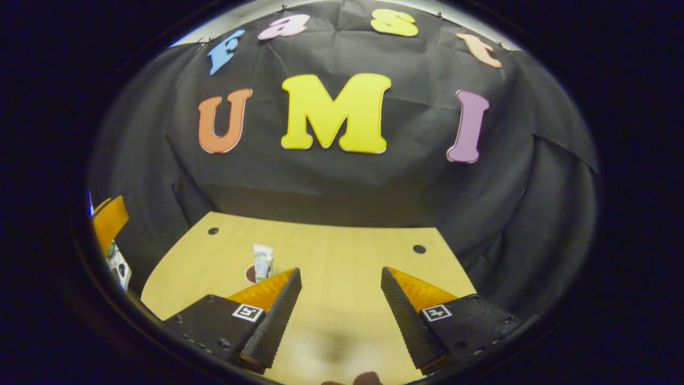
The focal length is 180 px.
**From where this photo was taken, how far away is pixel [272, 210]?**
It's 696 millimetres away.

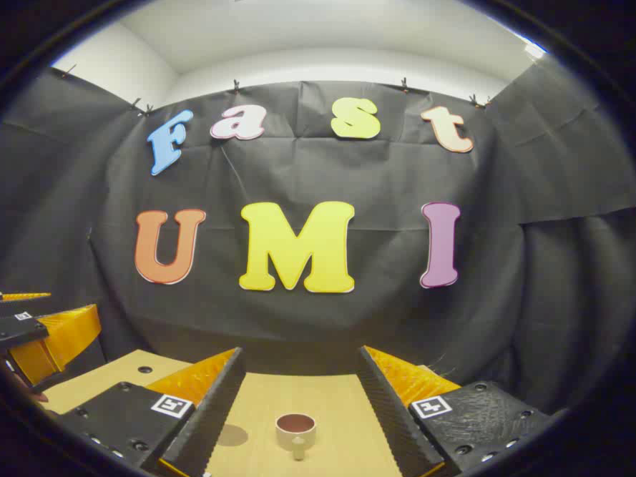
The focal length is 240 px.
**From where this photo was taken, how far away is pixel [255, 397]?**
It's 476 millimetres away.

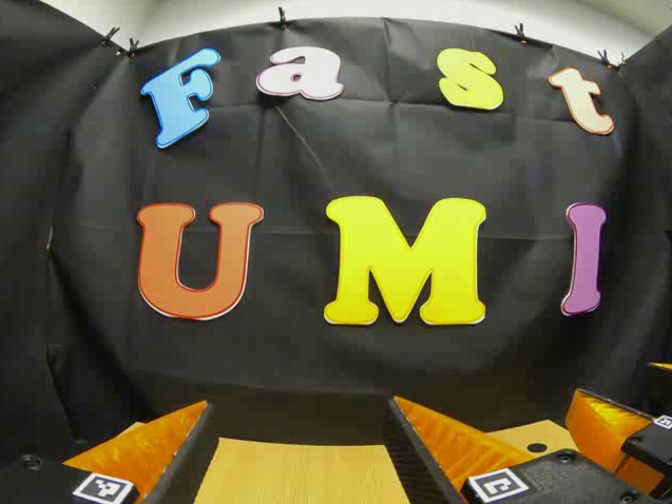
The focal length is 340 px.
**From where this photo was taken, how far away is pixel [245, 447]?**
It's 565 millimetres away.

